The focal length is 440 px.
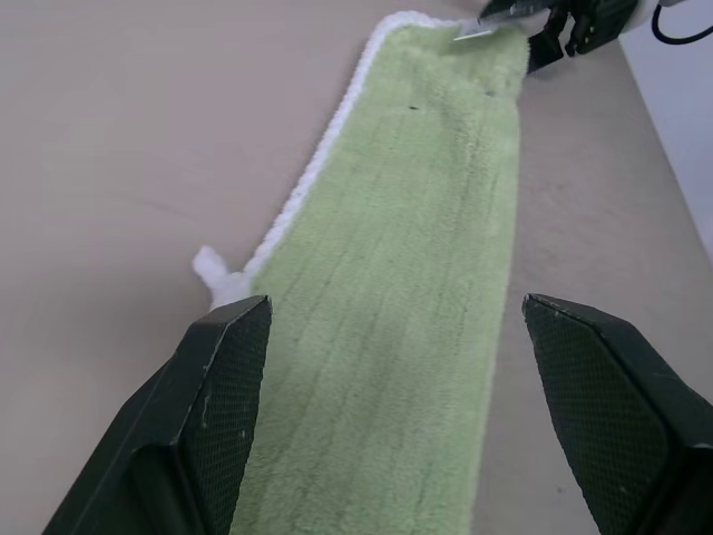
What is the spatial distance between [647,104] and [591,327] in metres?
0.338

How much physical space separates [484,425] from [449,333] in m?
0.039

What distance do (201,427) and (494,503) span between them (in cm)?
11.9

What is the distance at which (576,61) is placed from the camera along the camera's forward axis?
0.347 meters

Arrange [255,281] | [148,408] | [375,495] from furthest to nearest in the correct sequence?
[255,281] → [375,495] → [148,408]

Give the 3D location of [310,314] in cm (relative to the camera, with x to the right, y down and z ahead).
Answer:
(-1.8, 1.8, 17.6)

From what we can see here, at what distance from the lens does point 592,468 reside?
7.5 cm

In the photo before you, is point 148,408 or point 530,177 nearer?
point 148,408

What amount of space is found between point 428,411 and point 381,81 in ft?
0.697

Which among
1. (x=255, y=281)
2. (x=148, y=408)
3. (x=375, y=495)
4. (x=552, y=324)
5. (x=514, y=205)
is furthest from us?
(x=514, y=205)

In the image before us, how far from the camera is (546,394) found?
94mm

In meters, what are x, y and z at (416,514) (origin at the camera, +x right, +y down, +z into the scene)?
(0.019, 0.078, 0.139)

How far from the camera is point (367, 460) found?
0.480 feet

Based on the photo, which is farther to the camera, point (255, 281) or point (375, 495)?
point (255, 281)

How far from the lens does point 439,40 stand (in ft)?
1.055

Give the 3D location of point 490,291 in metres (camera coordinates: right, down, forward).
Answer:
(0.061, 0.010, 0.201)

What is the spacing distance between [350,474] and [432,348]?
5.9 centimetres

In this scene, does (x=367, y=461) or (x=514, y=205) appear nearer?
(x=367, y=461)

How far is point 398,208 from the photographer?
0.221 meters

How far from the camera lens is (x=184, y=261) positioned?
0.188 metres

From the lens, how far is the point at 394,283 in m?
0.194

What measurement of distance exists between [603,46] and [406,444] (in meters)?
0.383

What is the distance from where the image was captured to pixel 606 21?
0.315 meters
